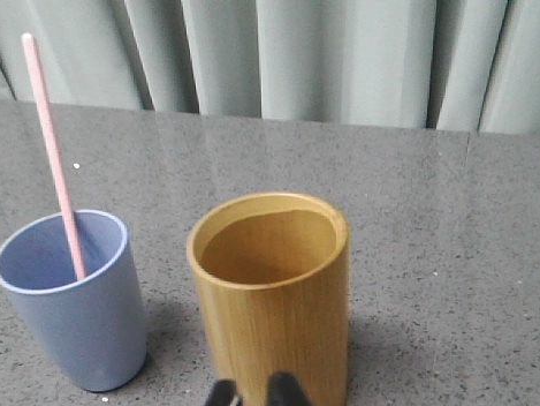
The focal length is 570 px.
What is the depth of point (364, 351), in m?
0.386
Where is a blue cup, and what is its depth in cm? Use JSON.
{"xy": [88, 322], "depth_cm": 32.6}
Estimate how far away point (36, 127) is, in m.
0.717
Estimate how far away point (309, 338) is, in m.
0.280
